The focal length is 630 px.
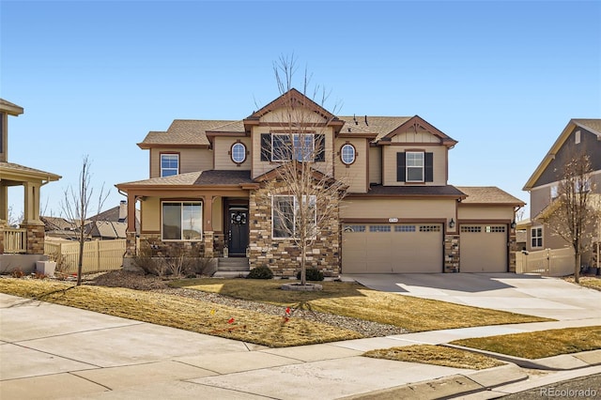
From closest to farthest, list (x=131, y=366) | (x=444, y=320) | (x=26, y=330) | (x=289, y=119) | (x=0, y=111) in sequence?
(x=131, y=366) → (x=26, y=330) → (x=444, y=320) → (x=289, y=119) → (x=0, y=111)

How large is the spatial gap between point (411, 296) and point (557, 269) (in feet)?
45.3

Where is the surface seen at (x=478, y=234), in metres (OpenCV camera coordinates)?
(8.75, 1.69, 30.81)

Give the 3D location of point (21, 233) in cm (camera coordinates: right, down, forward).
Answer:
(-1042, 124, 2338)

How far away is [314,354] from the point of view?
1179 cm

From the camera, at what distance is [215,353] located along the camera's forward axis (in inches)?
454

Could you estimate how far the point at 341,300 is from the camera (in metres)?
18.5

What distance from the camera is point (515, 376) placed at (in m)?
10.6

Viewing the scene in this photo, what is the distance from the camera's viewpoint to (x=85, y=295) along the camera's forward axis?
55.3 ft

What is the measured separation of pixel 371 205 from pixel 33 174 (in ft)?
48.1

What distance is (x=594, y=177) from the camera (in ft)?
107

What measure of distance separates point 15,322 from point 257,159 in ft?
51.2

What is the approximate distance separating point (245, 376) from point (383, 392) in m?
2.17

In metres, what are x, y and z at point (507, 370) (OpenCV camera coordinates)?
(3.61, 2.97, 10.93)

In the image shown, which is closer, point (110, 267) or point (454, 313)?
point (454, 313)

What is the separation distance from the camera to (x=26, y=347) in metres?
11.0

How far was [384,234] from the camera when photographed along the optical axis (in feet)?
97.0

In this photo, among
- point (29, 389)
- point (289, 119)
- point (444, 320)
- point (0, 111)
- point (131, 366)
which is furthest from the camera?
point (0, 111)

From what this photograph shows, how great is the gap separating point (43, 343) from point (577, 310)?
1584 cm

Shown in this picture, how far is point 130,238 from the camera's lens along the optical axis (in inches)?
1008

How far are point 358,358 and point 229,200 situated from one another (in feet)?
58.9

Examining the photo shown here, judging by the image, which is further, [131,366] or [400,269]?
[400,269]

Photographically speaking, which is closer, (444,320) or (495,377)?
(495,377)
